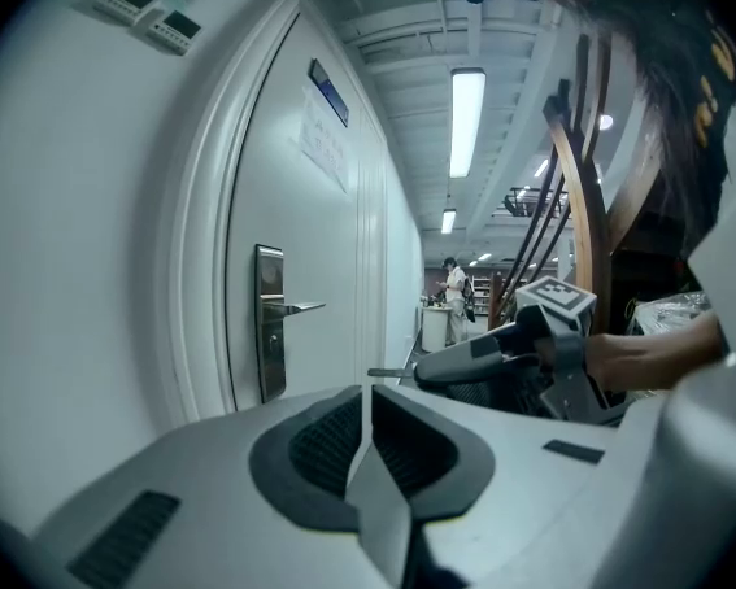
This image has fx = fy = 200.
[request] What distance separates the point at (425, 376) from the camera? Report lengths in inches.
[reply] Its depth is about 6.3 inches.
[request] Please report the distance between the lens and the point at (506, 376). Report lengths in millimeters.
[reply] That's 134 millimeters.
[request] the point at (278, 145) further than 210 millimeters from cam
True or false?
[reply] True
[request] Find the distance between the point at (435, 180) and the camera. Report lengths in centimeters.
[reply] 242.8 centimeters.
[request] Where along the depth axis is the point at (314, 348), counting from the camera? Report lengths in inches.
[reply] The camera is 21.3 inches from the point at (314, 348).
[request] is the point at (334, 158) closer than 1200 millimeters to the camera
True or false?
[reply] True
